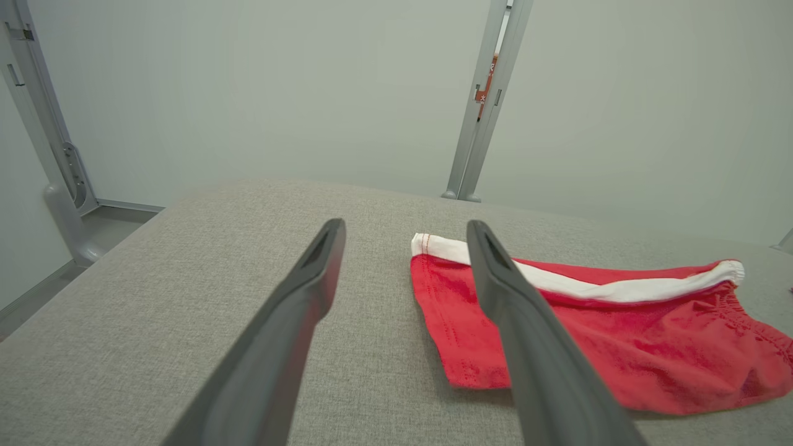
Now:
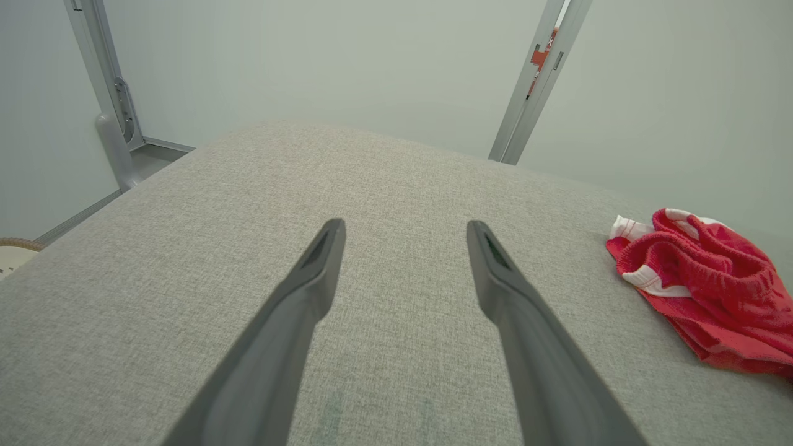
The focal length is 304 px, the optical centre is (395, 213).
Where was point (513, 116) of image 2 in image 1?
[464, 150]
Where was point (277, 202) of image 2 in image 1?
[230, 275]
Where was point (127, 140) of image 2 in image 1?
[79, 205]
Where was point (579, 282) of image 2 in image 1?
hidden
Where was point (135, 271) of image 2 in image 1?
[87, 370]
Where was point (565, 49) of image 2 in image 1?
[502, 86]
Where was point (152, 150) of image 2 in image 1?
[106, 211]
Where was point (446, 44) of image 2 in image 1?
[393, 90]
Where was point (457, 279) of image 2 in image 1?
[409, 335]
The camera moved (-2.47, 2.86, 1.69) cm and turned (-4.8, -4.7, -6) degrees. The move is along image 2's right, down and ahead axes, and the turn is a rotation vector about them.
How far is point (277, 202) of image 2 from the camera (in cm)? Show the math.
Match in image 1: (230, 275)
Lens distortion: small
Corrected for the turn = (230, 275) rotated by (4.8, 4.7, 6) degrees = (259, 232)
Disparity in y = 232 − 202 = 30 px
Pixels from centre = 232 − 213 = 19 px
Depth = (focal length × move down − pixels from centre × move ahead) / disparity = (304 × 2.86 − 19 × 1.69) / 30 = (869.44 − 32.11) / 30 = 837.33 / 30 = 27.9 cm
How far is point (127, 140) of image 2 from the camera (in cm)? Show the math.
Match in image 1: (79, 205)
Lens distortion: too large to triangulate
Depth ≈ 84.5 cm
